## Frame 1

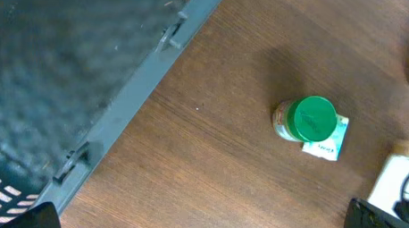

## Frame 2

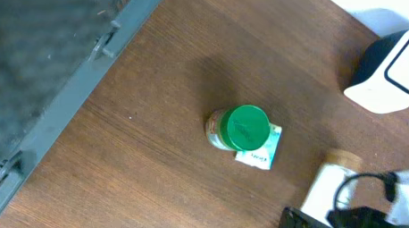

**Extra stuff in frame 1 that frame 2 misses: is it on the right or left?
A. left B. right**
A. left

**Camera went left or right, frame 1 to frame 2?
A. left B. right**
B. right

